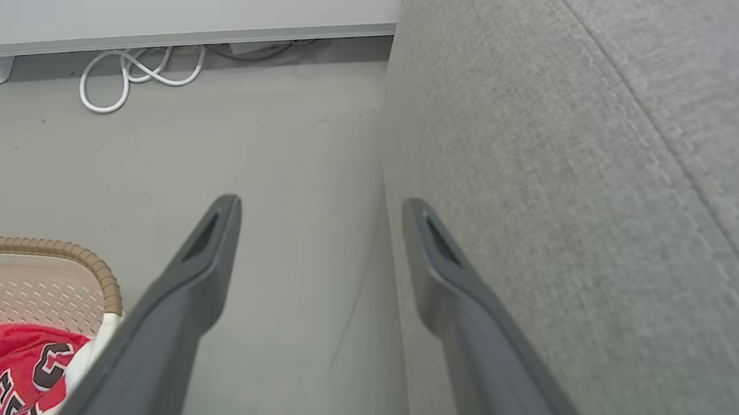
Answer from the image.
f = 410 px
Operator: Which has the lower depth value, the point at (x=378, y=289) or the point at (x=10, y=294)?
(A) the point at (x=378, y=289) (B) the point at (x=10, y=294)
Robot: B
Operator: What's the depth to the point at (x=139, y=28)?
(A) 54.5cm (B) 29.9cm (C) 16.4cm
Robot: A
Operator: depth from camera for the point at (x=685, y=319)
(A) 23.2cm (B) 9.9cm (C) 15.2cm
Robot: B
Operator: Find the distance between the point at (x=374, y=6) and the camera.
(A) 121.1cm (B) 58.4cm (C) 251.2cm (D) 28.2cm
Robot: B
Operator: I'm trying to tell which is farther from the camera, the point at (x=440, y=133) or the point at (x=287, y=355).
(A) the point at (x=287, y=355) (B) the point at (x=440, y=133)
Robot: A
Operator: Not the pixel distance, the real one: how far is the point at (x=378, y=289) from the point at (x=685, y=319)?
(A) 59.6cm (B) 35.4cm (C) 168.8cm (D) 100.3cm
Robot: B
